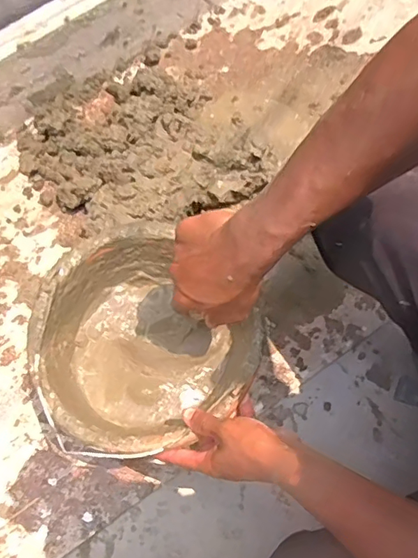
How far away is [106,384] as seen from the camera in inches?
22.88

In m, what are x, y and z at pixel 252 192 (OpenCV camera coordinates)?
(0.062, -0.111, 0.772)

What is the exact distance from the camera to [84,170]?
76.3 cm

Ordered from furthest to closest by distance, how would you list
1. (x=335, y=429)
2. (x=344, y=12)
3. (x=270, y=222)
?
(x=344, y=12) → (x=335, y=429) → (x=270, y=222)

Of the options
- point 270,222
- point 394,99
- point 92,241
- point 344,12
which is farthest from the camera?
point 344,12

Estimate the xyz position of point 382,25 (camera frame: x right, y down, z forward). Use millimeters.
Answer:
(275, -379, 918)

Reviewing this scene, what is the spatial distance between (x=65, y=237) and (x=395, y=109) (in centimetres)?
52.8

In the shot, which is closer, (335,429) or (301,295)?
(335,429)

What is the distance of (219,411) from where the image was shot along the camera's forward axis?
0.504 m

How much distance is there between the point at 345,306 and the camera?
2.393ft

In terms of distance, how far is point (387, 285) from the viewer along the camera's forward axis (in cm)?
51.0

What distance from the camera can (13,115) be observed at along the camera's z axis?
2.667 feet

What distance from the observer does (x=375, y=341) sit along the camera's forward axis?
0.715m

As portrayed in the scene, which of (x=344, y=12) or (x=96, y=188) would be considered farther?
(x=344, y=12)

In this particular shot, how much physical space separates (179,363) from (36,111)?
0.480 m

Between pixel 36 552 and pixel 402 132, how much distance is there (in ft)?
1.972

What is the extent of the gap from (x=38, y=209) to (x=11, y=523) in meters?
0.452

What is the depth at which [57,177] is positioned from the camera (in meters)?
0.790

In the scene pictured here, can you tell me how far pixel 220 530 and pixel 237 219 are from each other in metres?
0.415

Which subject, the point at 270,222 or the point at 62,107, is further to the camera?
the point at 62,107

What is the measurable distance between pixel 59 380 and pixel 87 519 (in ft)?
0.682

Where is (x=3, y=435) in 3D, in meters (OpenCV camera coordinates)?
(-0.281, 0.217, 0.631)

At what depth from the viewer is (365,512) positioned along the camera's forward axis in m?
0.353
